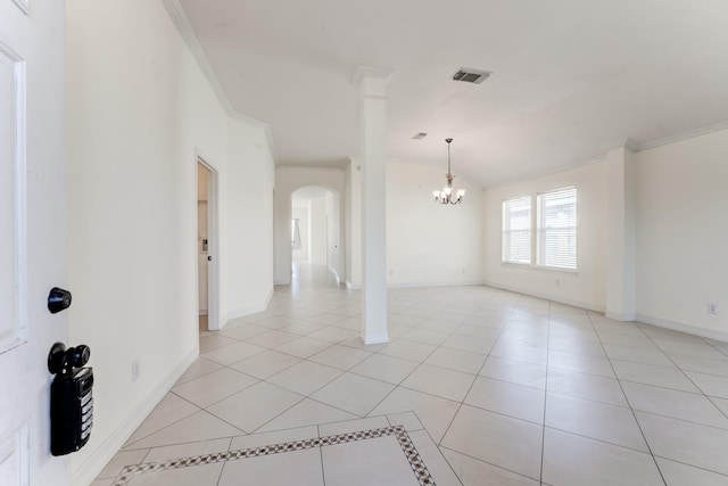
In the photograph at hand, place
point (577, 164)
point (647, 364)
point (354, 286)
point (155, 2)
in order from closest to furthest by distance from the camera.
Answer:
point (155, 2)
point (647, 364)
point (577, 164)
point (354, 286)

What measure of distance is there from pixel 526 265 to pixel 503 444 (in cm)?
536

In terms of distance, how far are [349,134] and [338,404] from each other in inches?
174

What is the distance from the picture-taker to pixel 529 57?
9.89 feet

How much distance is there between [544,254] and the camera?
598cm

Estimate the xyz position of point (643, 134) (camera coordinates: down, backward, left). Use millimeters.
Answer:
(-1457, -4059, -3765)

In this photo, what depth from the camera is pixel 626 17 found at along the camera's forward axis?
2463 millimetres

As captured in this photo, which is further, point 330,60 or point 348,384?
point 330,60

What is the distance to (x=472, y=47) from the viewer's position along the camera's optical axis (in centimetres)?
288

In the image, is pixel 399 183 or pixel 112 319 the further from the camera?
pixel 399 183

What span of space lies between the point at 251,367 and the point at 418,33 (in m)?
3.38

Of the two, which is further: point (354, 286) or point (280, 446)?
point (354, 286)

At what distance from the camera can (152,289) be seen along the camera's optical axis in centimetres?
215

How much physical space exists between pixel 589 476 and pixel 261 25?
12.6 feet

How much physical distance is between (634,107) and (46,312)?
5323 millimetres

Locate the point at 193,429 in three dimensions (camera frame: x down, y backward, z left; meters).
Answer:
(1.17, -1.89, 1.07)

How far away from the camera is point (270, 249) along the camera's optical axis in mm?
5711

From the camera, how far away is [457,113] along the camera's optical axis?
14.4 feet

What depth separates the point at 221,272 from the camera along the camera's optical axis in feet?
12.7

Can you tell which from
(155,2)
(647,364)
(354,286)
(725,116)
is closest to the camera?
(155,2)

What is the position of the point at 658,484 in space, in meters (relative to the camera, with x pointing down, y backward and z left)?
(1.18, -1.48, -1.44)

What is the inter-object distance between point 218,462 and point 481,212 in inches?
290

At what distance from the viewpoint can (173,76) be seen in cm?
246
